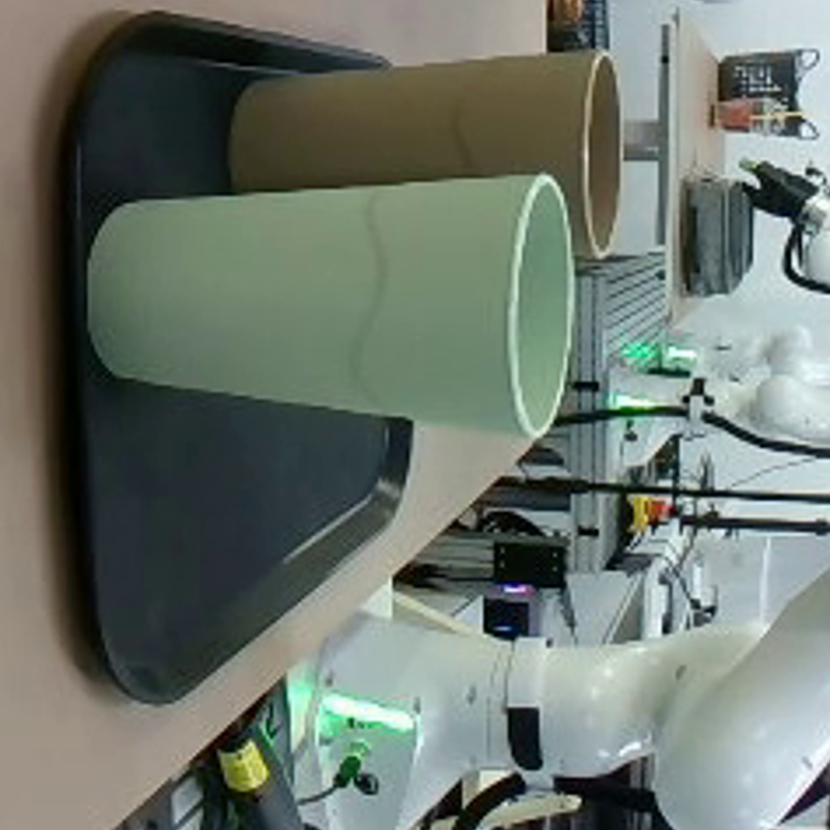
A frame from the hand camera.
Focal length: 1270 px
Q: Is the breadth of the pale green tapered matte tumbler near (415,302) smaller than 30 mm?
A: no
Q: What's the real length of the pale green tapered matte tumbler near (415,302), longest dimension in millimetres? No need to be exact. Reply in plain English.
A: 163 mm.
